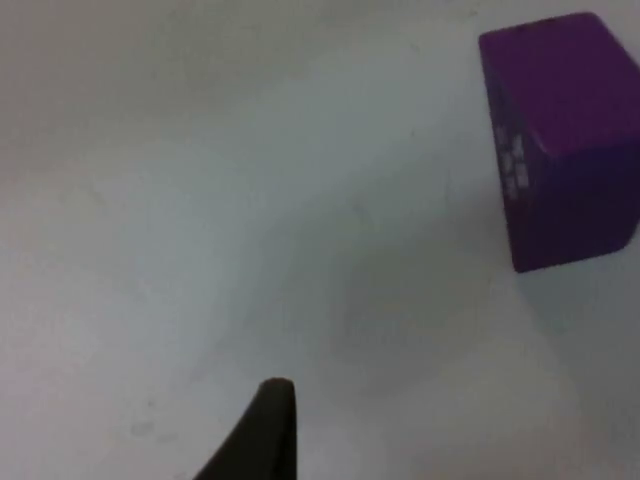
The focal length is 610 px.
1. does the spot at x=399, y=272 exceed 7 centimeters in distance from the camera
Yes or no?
Yes
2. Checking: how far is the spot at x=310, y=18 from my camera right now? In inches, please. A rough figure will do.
~6 inches
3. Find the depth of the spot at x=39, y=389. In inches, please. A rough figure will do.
~6 inches
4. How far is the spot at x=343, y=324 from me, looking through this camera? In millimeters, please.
~153 millimeters
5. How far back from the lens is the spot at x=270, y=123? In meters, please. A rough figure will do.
~0.15 meters
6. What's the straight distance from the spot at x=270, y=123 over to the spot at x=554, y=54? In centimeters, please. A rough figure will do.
~7 centimeters
